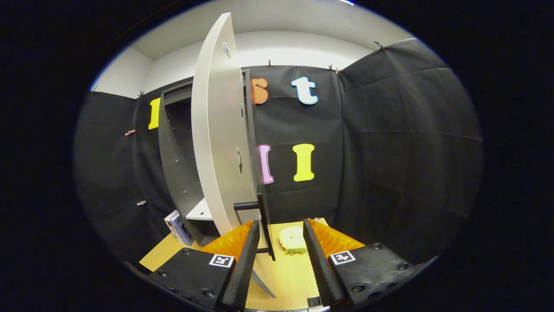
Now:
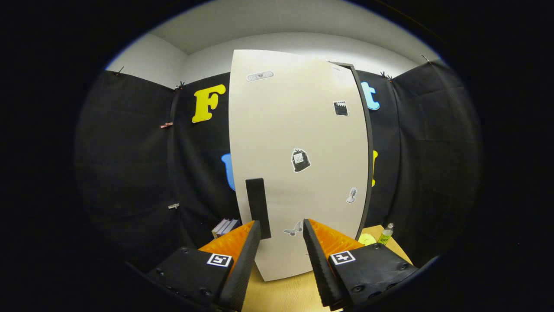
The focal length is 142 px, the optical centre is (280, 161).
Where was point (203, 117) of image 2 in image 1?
[156, 125]
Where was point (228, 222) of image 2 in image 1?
[177, 212]
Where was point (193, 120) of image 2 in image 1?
[149, 127]
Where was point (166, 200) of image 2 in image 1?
[135, 198]
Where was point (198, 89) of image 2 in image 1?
[153, 98]
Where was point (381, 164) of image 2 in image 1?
[319, 157]
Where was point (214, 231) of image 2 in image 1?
[166, 219]
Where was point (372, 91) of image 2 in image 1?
[311, 85]
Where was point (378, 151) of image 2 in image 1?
[315, 144]
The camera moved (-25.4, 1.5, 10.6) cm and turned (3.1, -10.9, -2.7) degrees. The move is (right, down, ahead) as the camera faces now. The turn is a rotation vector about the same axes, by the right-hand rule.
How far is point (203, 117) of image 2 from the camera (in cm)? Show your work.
Same point in image 1: (156, 125)
Lens distortion: too large to triangulate
Depth by eye ≈ 80.3 cm
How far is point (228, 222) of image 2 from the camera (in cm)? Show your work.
Same point in image 1: (177, 212)
Lens distortion: too large to triangulate
Depth by eye ≈ 60.9 cm
